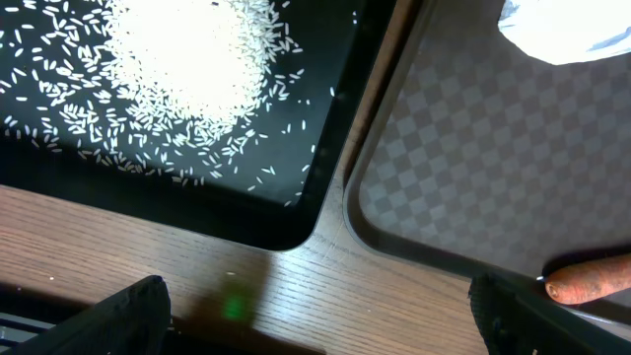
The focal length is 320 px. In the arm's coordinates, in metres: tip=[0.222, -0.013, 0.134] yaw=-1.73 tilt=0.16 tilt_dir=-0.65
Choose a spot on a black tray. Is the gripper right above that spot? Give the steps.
Black tray: at (227, 212)
Spot straight below the gripper: (302, 163)
Offset right in the picture ~ -0.054 m
Offset up in the picture ~ -0.036 m
Picture right, in the arm's axes = (cos(yaw), sin(yaw)) = (cos(-1.73), sin(-1.73)) = (-0.159, -0.987)
Picture up, in the arm's axes = (-sin(yaw), cos(yaw)) = (0.987, -0.159)
Move = offset right * picture right + offset up * picture up = -0.054 * (-0.159, -0.987) + (-0.036) * (0.987, -0.159) = (-0.027, 0.059) m
Target = tip + move = (0.222, -0.013) + (-0.027, 0.059) = (0.195, 0.046) m
Distance to move = sqrt((-0.027)**2 + 0.059**2) = 0.065 m
Lined up (within 0.02 m)? 0.065 >= 0.02, so no
